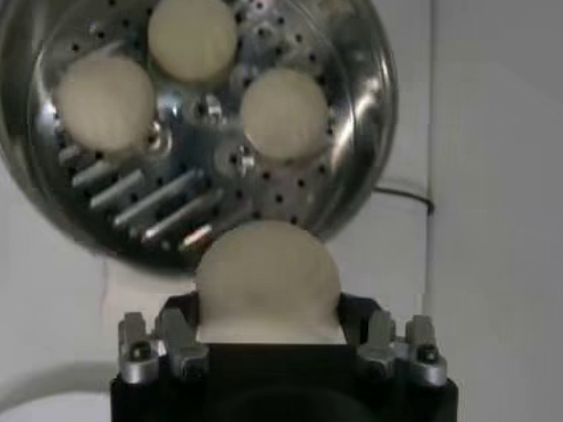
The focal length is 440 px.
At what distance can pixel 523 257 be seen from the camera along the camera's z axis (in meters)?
0.429

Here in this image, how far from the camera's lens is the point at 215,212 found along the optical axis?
1.226ft

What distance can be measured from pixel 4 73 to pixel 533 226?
46.3cm

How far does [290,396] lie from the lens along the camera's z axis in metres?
0.139

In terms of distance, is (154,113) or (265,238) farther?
(154,113)

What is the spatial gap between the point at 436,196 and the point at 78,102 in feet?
1.469

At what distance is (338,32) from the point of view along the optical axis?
1.272ft

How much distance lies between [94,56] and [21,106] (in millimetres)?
69

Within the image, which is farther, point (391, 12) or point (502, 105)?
point (391, 12)

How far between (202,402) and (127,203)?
0.251 m

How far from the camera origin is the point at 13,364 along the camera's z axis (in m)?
0.437

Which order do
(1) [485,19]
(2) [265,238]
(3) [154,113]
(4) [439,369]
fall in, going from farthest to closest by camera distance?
(1) [485,19]
(3) [154,113]
(2) [265,238]
(4) [439,369]

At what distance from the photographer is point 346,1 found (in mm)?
363

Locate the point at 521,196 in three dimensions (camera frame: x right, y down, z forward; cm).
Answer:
(23.2, -1.4, 44.3)

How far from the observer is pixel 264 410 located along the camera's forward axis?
0.132 meters

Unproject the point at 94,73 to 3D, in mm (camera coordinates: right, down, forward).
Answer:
(-143, -105, 323)

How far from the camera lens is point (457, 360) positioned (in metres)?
0.502

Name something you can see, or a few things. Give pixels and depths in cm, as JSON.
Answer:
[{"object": "steamer", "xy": [20, 36], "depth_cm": 31.3}]
